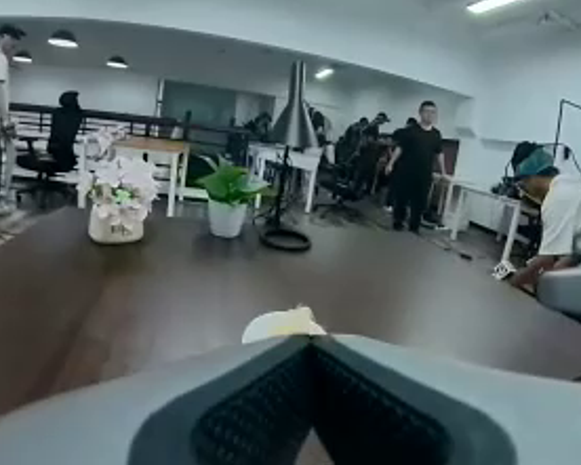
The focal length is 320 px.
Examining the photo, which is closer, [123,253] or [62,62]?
[123,253]

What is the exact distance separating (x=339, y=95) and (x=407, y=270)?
4.708 metres

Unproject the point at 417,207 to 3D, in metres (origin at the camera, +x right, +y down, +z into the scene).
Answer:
(1.626, -0.295, 3.869)

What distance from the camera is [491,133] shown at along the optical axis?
4.123m

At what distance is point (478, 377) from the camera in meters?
0.071

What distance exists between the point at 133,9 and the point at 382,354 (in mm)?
4402

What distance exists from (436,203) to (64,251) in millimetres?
4945

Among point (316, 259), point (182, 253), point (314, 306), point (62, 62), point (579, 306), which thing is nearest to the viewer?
point (579, 306)

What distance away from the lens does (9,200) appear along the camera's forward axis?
2.763 meters

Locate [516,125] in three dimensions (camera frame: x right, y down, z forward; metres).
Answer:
(3.209, -1.428, 3.702)

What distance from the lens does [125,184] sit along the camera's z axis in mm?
617

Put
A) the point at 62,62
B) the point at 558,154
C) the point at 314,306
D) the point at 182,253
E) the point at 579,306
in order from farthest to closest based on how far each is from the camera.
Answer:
the point at 62,62, the point at 558,154, the point at 182,253, the point at 314,306, the point at 579,306

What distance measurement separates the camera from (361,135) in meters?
4.509

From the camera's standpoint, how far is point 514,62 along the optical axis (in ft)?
11.858

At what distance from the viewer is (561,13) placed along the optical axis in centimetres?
259.3

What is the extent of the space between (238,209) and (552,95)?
453.1cm

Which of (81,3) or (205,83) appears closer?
(81,3)

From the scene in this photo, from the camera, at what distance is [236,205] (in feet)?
2.617

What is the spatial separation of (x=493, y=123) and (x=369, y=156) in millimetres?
2041

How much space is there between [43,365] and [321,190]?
4441mm

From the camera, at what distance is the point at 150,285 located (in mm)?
530

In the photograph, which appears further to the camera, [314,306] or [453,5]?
[453,5]

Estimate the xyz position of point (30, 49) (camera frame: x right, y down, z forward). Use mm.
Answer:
(-4177, -2705, 3697)
